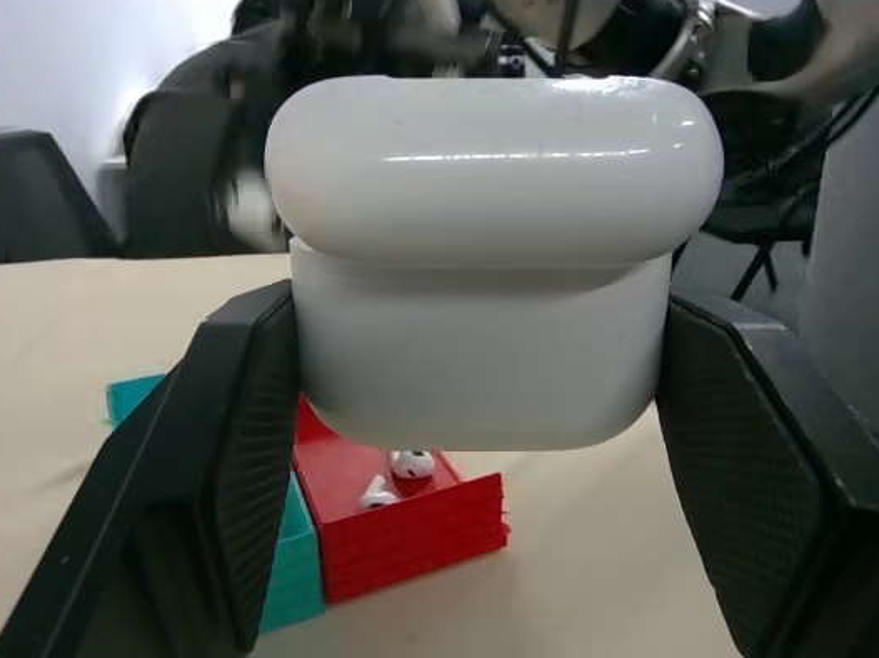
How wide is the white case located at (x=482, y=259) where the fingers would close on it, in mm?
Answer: 50 mm.
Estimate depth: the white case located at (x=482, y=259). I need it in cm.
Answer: 7.9 cm.
